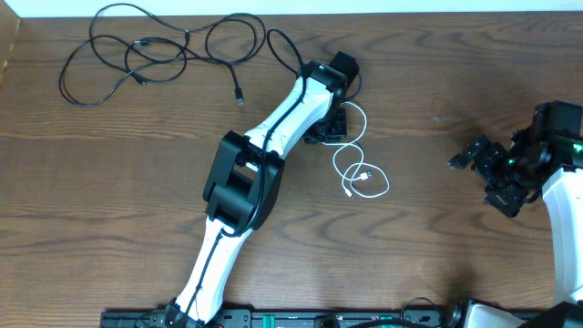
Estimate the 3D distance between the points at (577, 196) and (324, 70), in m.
0.39
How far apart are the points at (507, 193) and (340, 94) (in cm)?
32.5
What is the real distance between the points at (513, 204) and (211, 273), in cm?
50.5
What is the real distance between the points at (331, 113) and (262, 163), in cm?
26.8
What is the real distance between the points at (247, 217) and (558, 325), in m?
0.37
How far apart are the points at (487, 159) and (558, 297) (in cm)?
29.3
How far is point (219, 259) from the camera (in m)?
0.62
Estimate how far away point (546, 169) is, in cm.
53.7
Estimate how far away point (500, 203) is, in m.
0.70
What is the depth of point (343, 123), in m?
0.85
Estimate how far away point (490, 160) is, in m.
0.69
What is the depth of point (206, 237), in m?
0.62
